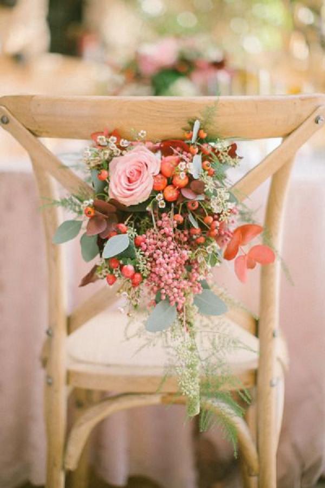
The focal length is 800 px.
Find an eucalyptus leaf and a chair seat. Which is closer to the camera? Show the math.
Eucalyptus leaf: at (161, 316), depth ≈ 109.2 cm
Chair seat: at (150, 346), depth ≈ 129.4 cm
Compare the depths: 109.2 < 129.4
Closer: eucalyptus leaf
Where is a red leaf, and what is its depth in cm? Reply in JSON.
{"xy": [233, 245], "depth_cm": 109.7}
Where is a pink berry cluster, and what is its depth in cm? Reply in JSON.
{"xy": [169, 263], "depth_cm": 107.4}
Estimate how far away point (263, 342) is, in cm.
123.5
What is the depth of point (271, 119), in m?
1.09
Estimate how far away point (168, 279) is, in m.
1.07
